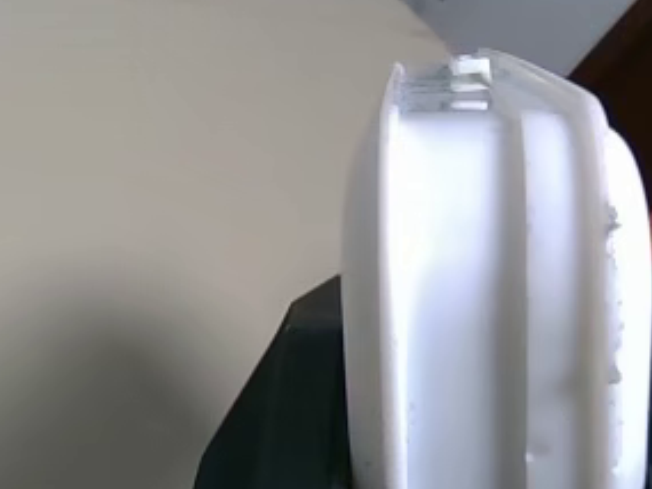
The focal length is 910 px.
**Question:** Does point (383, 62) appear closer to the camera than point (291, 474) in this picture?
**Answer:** No

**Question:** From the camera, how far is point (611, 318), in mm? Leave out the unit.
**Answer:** 77

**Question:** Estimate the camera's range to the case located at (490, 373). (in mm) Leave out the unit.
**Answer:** 79

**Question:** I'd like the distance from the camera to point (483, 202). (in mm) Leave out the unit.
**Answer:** 80

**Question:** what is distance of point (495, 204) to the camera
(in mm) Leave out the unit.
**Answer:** 80

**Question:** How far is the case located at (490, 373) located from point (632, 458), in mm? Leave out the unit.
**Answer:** 15

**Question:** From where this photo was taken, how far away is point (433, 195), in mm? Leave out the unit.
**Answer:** 81

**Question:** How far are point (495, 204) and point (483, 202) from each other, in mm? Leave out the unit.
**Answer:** 1

